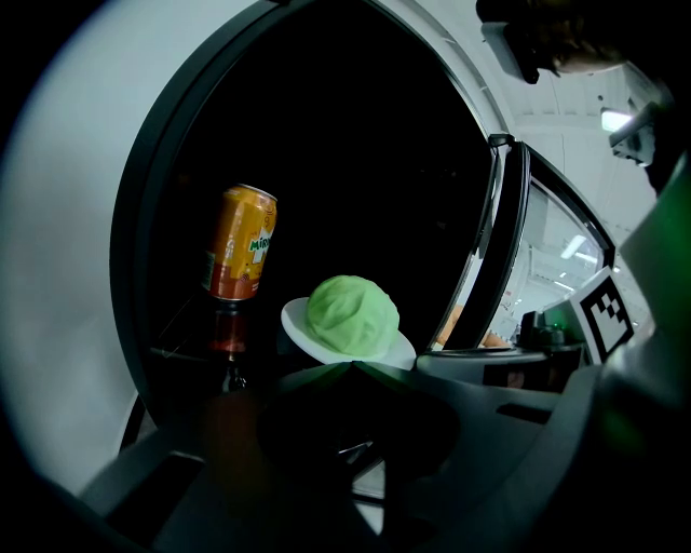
Straight-line distance, the surface at (x=309, y=377) to the surface at (x=205, y=277): 12.5cm.
In this image, the depth of the surface at (x=309, y=377) is roughly 7.6cm.
The z-distance from the camera to the surface at (x=205, y=277) is 11.9cm.
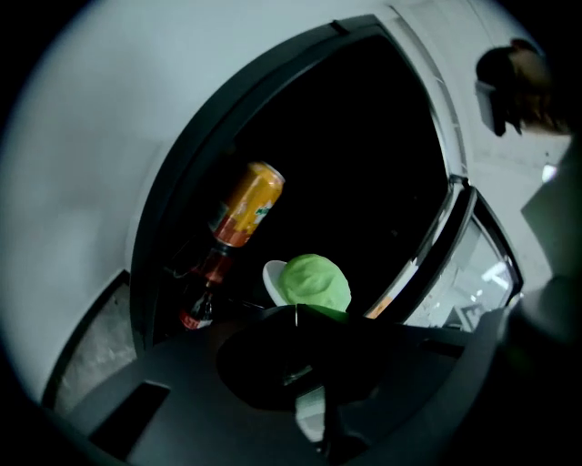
In this image, the depth of the surface at (x=256, y=172) is roughly 13.9cm.
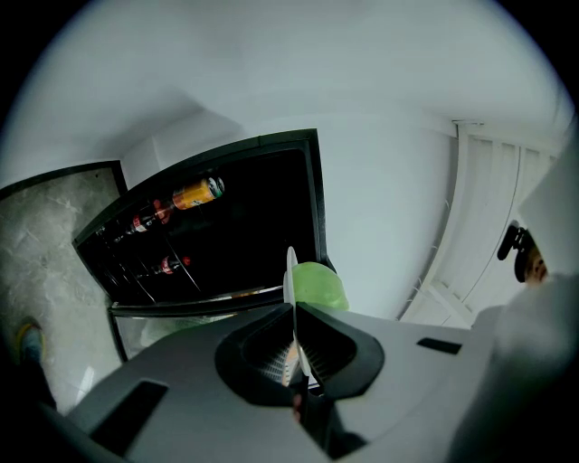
In this image, the depth of the surface at (x=365, y=333) is roughly 5.1cm.
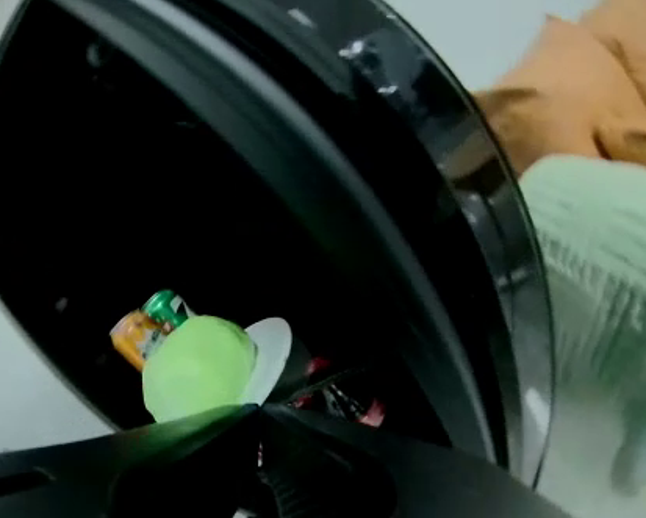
In this image, the depth of the surface at (x=211, y=437) is roughly 5.6cm.
